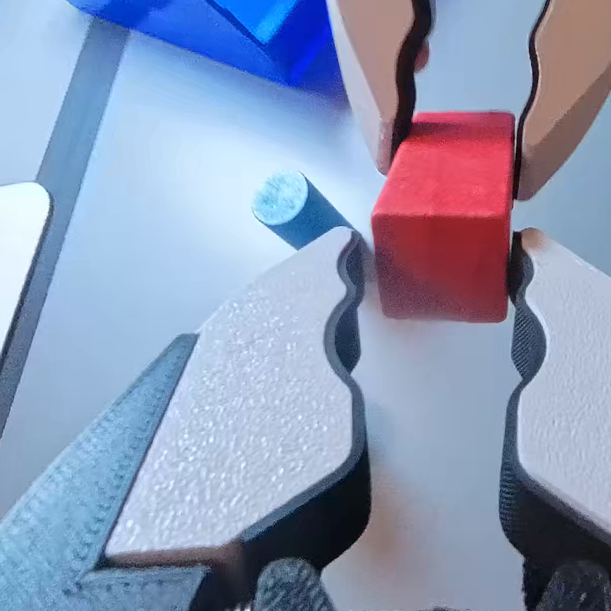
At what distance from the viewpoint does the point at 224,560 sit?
6.8 centimetres

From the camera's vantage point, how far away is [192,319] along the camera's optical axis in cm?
34.8

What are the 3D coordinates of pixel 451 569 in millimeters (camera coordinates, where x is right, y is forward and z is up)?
(63, 235, -110)

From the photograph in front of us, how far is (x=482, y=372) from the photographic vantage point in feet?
0.83

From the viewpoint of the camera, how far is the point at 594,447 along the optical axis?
0.07 metres

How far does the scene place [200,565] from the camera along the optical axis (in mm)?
68

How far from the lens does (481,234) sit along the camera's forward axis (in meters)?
0.11

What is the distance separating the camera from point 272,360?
9.3cm

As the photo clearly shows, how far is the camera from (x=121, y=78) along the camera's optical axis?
0.46 metres

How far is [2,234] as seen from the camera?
45.0 cm
